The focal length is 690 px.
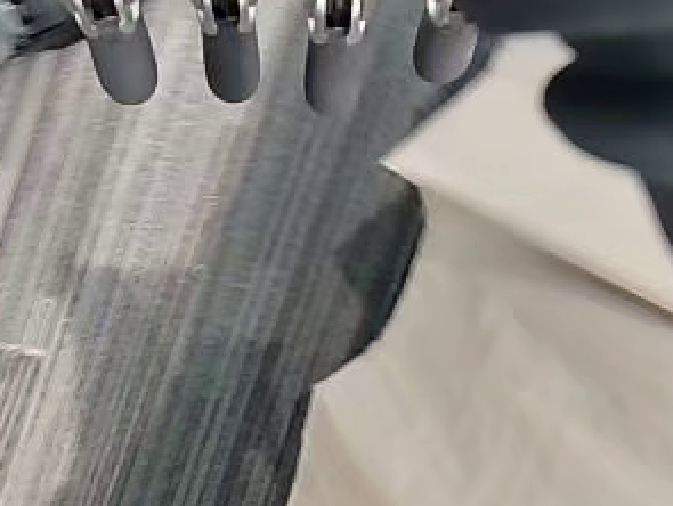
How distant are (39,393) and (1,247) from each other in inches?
6.84

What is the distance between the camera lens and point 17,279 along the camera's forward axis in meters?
0.67

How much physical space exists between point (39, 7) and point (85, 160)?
163 millimetres

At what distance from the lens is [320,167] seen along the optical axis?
76.8 centimetres

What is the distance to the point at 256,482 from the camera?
90.0 centimetres

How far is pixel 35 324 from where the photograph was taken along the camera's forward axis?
27.55 inches

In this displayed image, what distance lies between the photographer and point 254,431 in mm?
870

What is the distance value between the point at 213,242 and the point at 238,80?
593 mm

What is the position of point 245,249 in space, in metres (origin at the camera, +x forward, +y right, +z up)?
(0.771, -0.103, 0.004)

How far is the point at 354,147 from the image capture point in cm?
77.4

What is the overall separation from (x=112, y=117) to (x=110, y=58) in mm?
535

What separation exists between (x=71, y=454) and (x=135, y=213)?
289 mm

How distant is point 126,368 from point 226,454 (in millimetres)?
180

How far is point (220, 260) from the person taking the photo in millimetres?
764

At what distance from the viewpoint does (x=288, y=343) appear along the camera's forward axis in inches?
33.12

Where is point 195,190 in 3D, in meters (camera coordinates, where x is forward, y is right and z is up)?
(0.720, -0.151, 0.066)

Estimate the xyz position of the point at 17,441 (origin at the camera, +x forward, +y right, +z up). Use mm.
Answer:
(741, -346, -203)

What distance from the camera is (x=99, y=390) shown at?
762 mm
